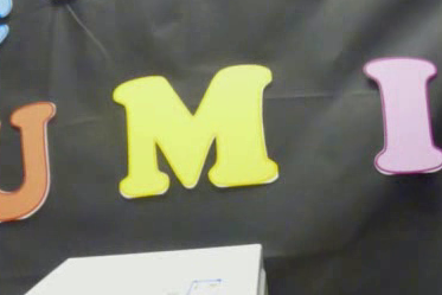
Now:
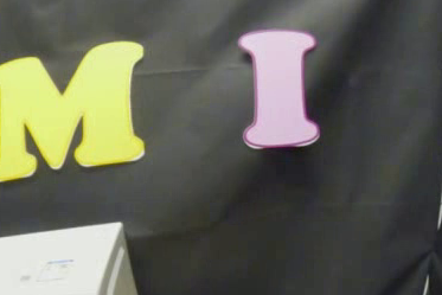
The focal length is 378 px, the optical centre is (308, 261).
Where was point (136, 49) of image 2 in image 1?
[265, 72]
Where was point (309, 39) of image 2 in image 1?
[431, 67]
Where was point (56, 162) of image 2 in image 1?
[189, 181]
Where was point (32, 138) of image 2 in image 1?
[164, 156]
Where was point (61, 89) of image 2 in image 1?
[191, 109]
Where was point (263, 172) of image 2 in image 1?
[393, 197]
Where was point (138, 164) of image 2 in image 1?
[272, 186]
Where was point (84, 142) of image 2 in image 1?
[218, 163]
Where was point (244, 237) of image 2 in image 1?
[376, 260]
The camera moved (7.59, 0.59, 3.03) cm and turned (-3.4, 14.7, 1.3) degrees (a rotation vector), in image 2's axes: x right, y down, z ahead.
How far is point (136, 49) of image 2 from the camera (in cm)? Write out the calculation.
Match in image 1: (265, 72)
Lens distortion: too large to triangulate
Depth by eye: about 60.6 cm
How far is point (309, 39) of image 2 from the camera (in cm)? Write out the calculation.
Match in image 1: (431, 67)
Lens distortion: too large to triangulate
Depth by eye: about 69.7 cm
